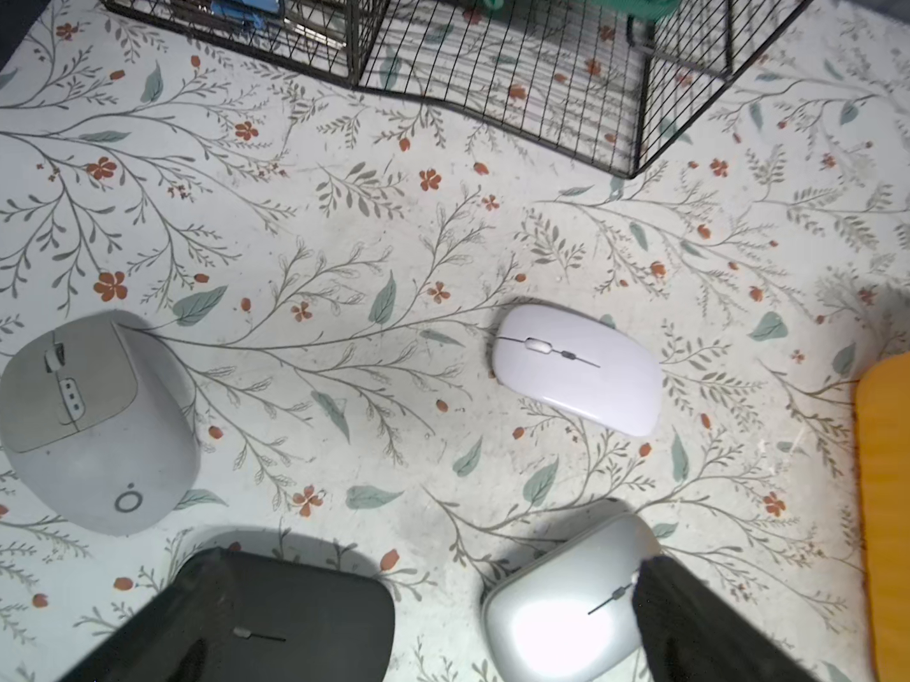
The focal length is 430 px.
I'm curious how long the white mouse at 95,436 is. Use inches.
4.2 inches.
